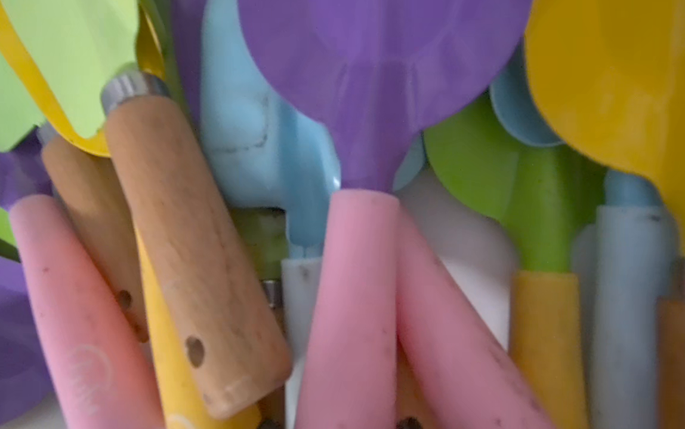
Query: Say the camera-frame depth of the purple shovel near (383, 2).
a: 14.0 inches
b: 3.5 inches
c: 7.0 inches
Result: b
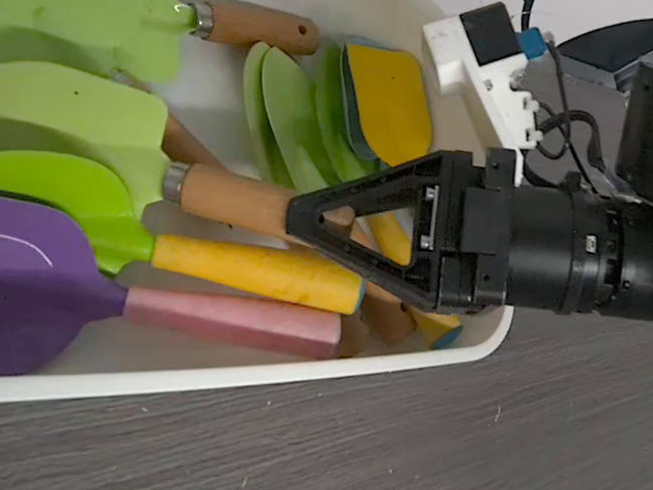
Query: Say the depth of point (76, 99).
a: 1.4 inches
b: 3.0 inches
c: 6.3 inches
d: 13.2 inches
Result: d
